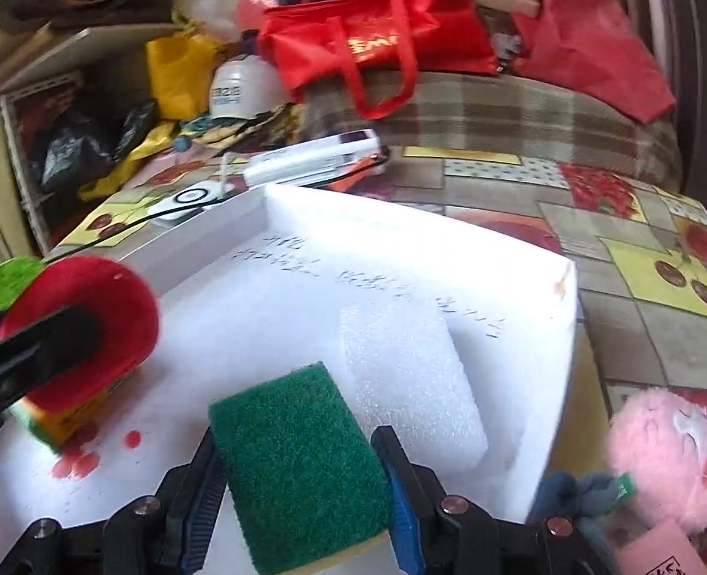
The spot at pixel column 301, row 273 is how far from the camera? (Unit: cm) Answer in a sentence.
Along the camera's viewing axis, the spot at pixel column 301, row 273 is 25.4 centimeters out.

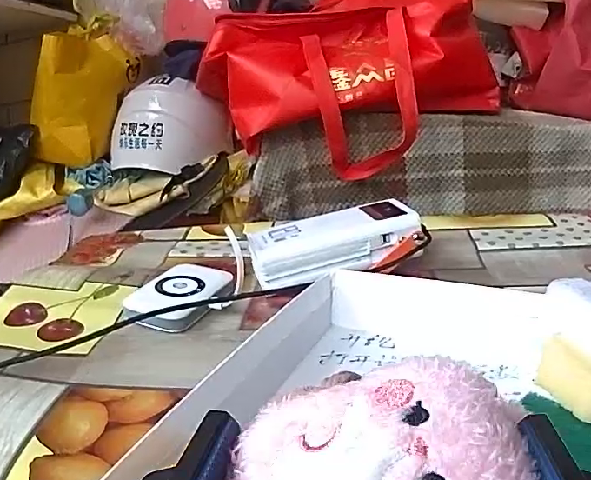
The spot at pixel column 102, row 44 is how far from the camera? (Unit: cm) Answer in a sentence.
Along the camera's viewing axis, the spot at pixel column 102, row 44 is 82.6 centimeters out.

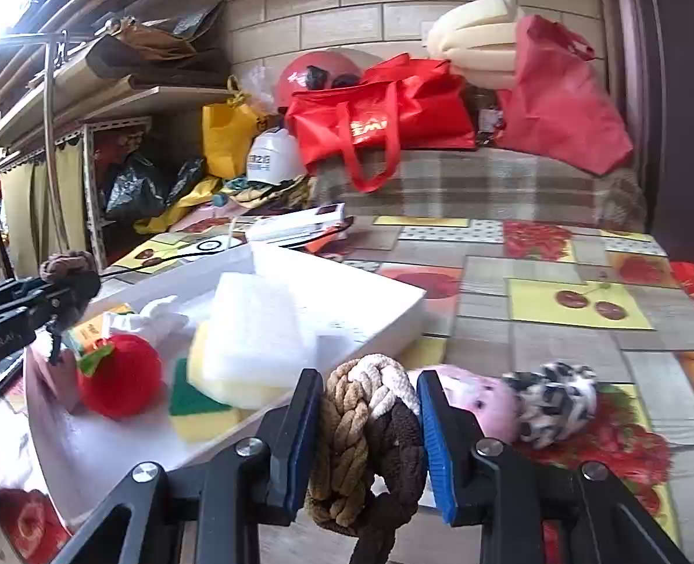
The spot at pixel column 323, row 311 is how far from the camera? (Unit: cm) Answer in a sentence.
Along the camera's viewing axis, the spot at pixel column 323, row 311 is 35.2 centimeters out.

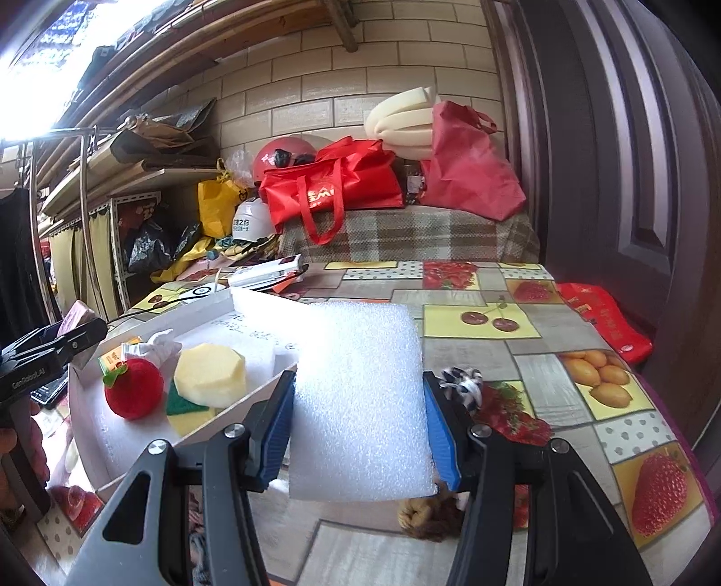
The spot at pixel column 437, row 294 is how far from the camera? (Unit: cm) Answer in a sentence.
Along the camera's viewing axis, the spot at pixel column 437, row 294 is 46.0 centimeters out.

